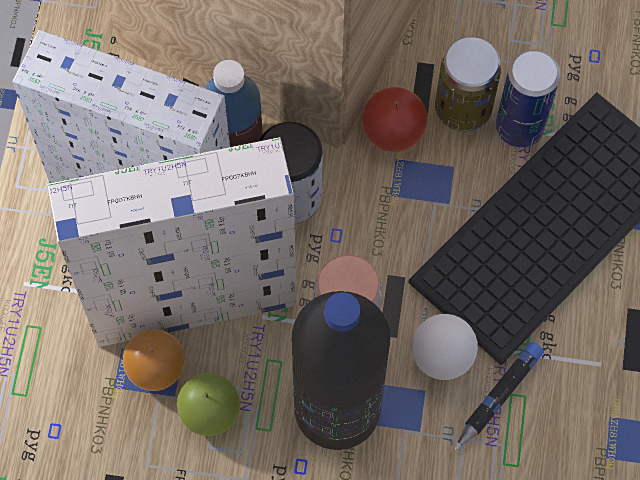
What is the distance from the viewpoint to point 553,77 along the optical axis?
1.72 metres

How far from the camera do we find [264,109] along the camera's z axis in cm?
183.9

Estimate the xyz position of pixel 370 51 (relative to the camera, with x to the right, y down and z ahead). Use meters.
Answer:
(0.052, -0.193, 1.740)

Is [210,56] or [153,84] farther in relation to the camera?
[210,56]

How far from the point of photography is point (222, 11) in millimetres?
1674

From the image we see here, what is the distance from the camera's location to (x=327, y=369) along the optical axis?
4.890ft

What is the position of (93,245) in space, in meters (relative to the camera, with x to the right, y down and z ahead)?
(-0.199, 0.005, 1.499)

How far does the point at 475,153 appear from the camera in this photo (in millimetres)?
1836

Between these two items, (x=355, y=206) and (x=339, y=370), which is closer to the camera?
(x=339, y=370)

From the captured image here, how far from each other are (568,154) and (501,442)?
323 millimetres

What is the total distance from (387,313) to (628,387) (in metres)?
0.26

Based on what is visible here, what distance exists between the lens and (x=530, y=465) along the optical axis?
1713 mm

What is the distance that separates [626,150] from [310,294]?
14.68 inches

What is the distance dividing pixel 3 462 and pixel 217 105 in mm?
446

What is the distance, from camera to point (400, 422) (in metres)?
1.73

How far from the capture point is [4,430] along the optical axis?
172.3cm

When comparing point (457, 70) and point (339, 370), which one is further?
point (457, 70)
